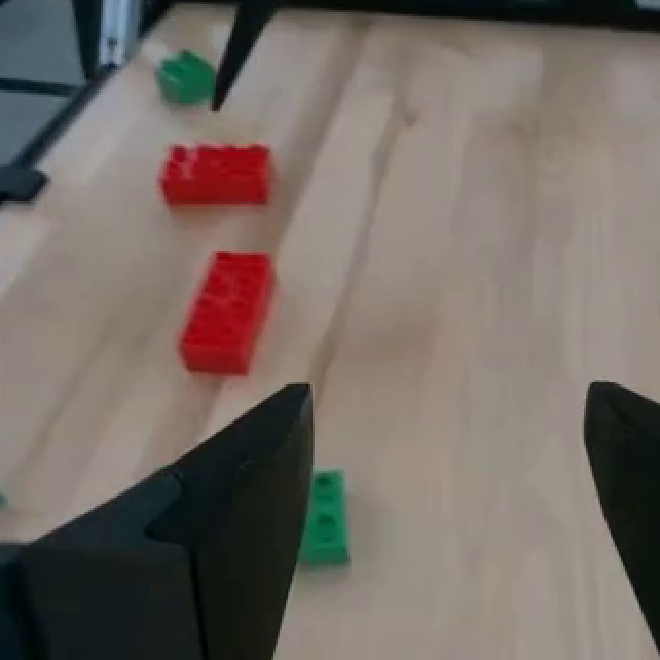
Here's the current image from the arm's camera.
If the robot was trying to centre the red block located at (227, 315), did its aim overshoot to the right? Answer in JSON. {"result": "yes"}
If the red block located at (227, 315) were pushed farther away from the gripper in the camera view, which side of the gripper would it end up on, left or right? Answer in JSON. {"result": "left"}
